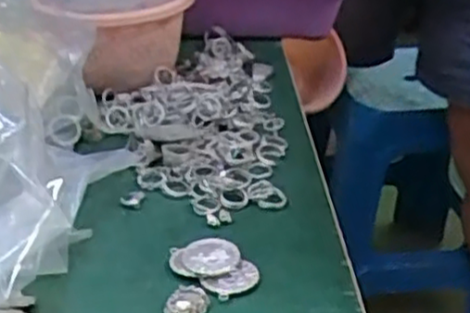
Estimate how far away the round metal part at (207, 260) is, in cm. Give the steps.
Edges: (181, 261), (241, 253)
True size ≈ 3.8 cm
Size in pixels = sqrt((241 - 181)^2 + (261 - 253)^2) = 61 px
Focal length ≈ 730 px
Distance from the camera = focal length * true size / size in pixels = 730 * 3.8 / 61 = 45.5 cm
